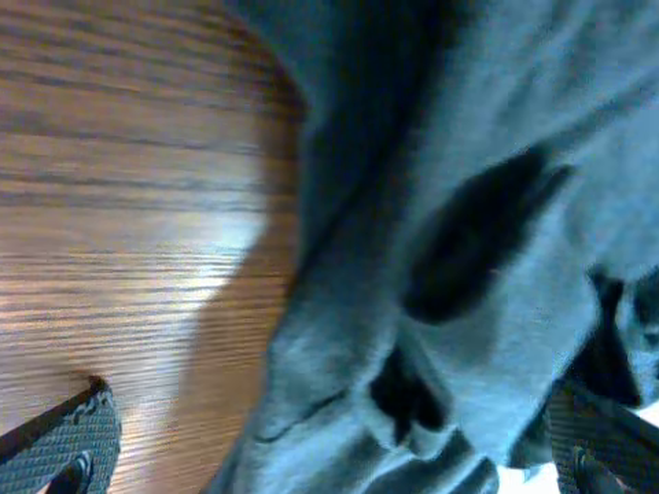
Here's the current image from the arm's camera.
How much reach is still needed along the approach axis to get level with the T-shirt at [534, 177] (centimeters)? About 1.8 centimeters.
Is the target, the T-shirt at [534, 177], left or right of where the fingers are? Right.
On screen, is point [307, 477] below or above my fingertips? Below.
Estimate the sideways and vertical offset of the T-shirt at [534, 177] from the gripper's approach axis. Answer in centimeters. Right 4.2 centimeters, up 4.5 centimeters.
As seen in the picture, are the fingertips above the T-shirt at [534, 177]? No.
